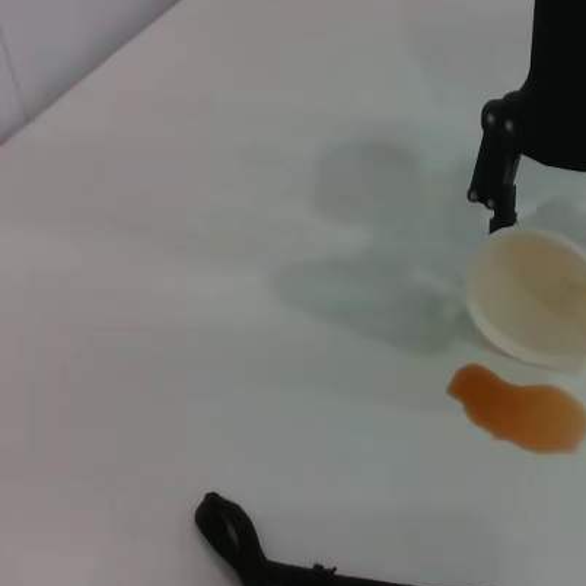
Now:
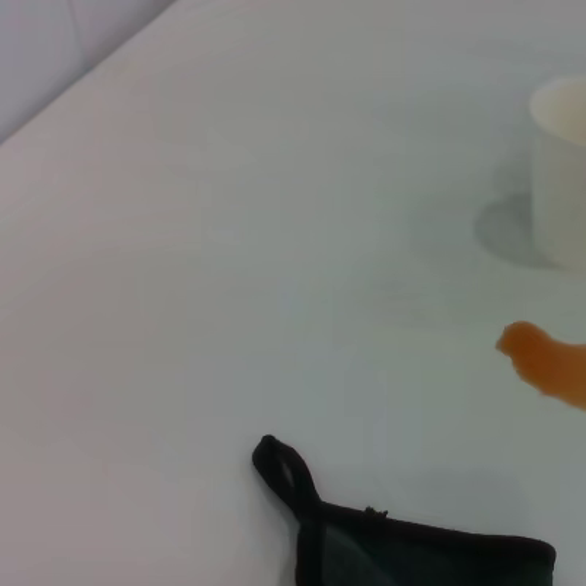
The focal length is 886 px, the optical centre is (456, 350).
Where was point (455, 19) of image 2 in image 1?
[401, 62]
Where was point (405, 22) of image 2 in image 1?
[352, 66]
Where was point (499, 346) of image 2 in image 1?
[450, 390]
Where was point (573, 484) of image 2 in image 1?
[526, 530]
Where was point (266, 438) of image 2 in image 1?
[209, 495]
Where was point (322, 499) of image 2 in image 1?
[268, 557]
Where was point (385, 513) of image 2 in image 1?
[333, 570]
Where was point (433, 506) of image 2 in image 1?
[384, 560]
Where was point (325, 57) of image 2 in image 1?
[271, 102]
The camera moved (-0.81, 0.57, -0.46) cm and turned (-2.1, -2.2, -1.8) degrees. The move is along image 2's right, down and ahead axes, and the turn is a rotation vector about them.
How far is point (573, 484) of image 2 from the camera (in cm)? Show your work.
In image 1: (526, 530)
Lens distortion: small
With the camera's turn undone = (526, 530) rotated by (2.1, 2.2, 1.8) degrees = (555, 500)
Parallax in x = 555 − 573 = -18 px
Pixels from centre = 555 − 456 = 99 px
Depth = (focal length × move right − pixels from centre × move ahead) / parallax = (886 × (-0.81) − 99 × (-0.46)) / (-18) = (-717.66 − (-45.54)) / (-18) = -672.12 / (-18) = 37.3 cm
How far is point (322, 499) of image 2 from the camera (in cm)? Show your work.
In image 1: (268, 557)
Lens distortion: small
With the camera's turn undone = (268, 557) rotated by (2.1, 2.2, 1.8) degrees = (299, 516)
Parallax in x = 299 − 322 = -23 px
Pixels from centre = 299 − 456 = -157 px
Depth = (focal length × move right − pixels from centre × move ahead) / parallax = (886 × (-0.81) − (-157) × (-0.46)) / (-23) = (-717.66 − 72.22) / (-23) = -789.88 / (-23) = 34.3 cm
